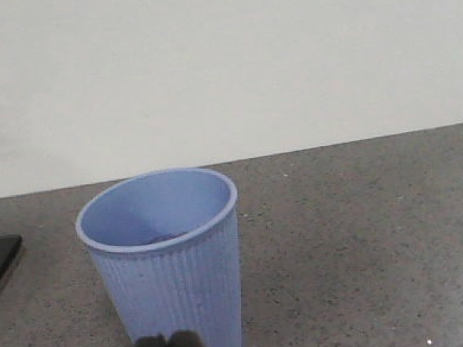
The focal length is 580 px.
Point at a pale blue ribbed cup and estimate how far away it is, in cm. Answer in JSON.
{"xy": [163, 246], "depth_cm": 25.4}
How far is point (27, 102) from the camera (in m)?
0.571
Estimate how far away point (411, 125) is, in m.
0.549
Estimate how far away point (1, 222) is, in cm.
56.9
